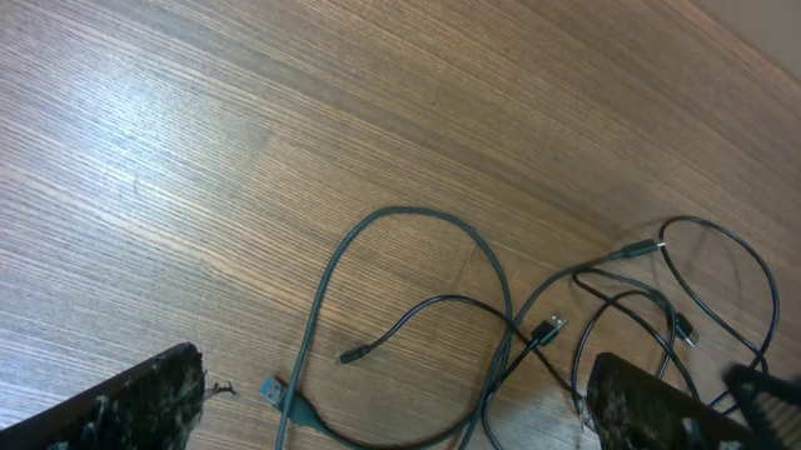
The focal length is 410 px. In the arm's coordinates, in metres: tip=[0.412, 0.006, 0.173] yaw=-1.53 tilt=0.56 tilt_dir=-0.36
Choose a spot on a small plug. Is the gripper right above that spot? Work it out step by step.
Small plug: pixel (546, 331)
Where the gripper would land: (332, 290)
Offset right in the picture ≈ 0.165 m
Offset up in the picture ≈ -0.035 m
Picture right, in the arm's axes = (cos(yaw), sin(yaw)) = (cos(-1.53), sin(-1.53)) = (0.041, -0.999)
Picture up, in the arm's axes = (-sin(yaw), cos(yaw)) = (0.999, 0.041)
Move = offset right × picture right + offset up × picture up = 0.165 × (0.041, -0.999) + (-0.035) × (0.999, 0.041) = (-0.028, -0.166) m
Target = tip + move = (0.412, 0.006) + (-0.028, -0.166) = (0.384, -0.160) m
Distance to move = √((-0.028)² + (-0.166)²) = 0.168 m
Lined up (within 0.02 m)? 0.168 ≥ 0.02, so no
